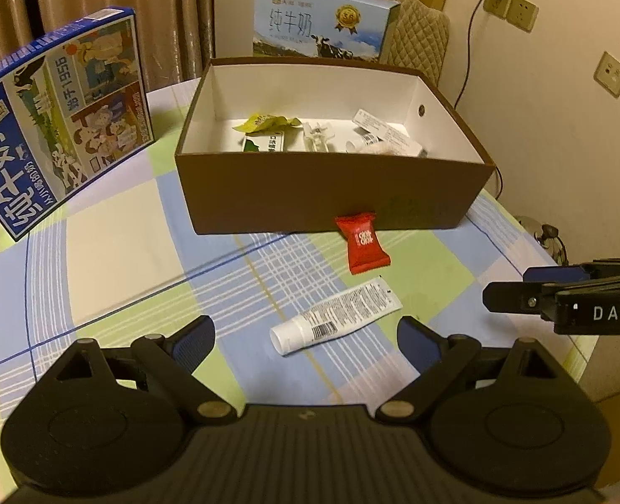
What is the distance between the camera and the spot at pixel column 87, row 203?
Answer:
354 mm
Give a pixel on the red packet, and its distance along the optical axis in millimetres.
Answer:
column 361, row 242, 340 mm
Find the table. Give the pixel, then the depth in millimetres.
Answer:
column 116, row 246, 326 mm
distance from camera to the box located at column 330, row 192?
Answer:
313 mm
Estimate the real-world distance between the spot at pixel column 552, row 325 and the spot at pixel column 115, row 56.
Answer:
670 mm
